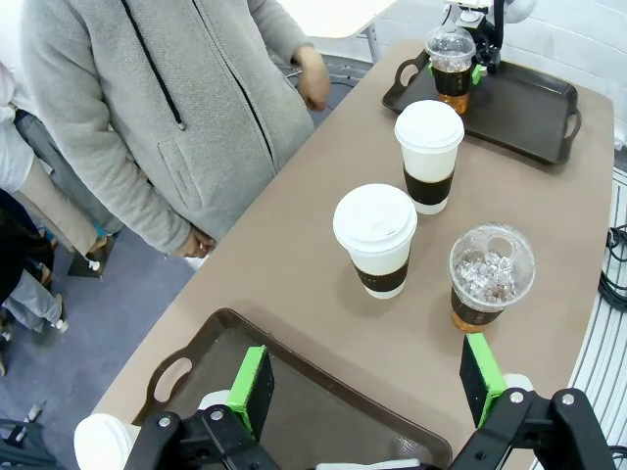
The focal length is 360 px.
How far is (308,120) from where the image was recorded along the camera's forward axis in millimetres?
754

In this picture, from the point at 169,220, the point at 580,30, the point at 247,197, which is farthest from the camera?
the point at 580,30

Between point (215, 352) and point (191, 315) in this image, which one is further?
point (191, 315)

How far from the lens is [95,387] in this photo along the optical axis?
5.024 feet

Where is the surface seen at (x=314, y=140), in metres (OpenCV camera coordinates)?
(0.003, -0.200, 0.693)

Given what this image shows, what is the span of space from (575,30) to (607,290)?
1.523 m

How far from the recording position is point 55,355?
169.7cm

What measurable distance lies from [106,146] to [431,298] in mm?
549

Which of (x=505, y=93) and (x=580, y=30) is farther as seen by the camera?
(x=580, y=30)

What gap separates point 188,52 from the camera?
1.522 feet

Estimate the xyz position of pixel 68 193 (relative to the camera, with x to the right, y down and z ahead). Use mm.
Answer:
(-1416, -271, 1699)

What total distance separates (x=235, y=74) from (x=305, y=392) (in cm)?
50.0

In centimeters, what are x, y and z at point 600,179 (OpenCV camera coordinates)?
(52.2, -11.1, 49.0)

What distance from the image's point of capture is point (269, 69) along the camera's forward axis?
0.604 metres

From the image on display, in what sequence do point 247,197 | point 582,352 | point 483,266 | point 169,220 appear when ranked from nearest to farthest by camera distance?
1. point 483,266
2. point 582,352
3. point 169,220
4. point 247,197

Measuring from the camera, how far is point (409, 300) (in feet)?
1.583

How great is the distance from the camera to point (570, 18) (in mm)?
1115

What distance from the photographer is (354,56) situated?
2.552 metres

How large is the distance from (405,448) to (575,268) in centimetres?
35.8

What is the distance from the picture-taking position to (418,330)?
0.457 meters

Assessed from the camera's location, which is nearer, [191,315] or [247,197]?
[191,315]

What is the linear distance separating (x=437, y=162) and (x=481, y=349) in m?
0.346

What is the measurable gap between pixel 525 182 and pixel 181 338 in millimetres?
631
